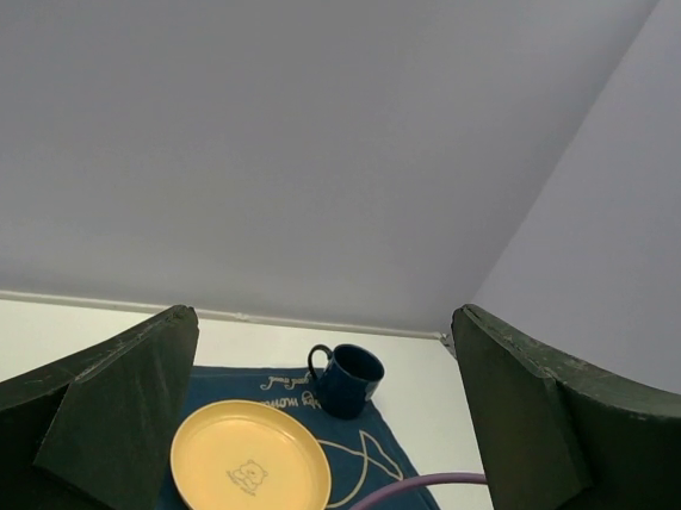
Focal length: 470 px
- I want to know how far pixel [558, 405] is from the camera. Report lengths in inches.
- 3.1in
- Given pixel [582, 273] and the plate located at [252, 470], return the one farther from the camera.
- pixel [582, 273]
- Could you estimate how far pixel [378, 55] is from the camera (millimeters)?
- 711mm
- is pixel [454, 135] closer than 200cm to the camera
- yes
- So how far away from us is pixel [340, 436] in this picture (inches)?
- 27.0in
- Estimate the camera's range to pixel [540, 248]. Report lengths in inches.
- 39.2in
